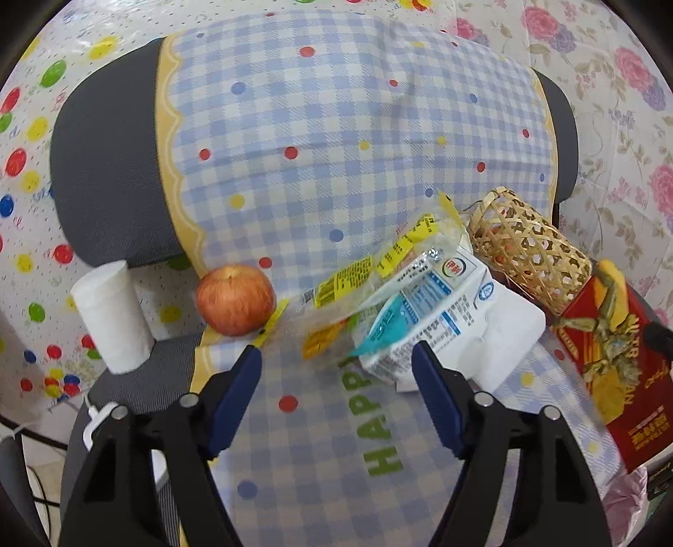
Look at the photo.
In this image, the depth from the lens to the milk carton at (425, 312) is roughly 6.3 inches.
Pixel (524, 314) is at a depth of 6.0 inches.
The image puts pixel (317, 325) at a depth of 8.3 inches.
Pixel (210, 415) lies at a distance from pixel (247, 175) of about 8.5 inches.
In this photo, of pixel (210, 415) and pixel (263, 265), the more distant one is pixel (263, 265).
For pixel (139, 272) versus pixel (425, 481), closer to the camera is pixel (425, 481).
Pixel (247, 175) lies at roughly 8.7 inches from the camera.
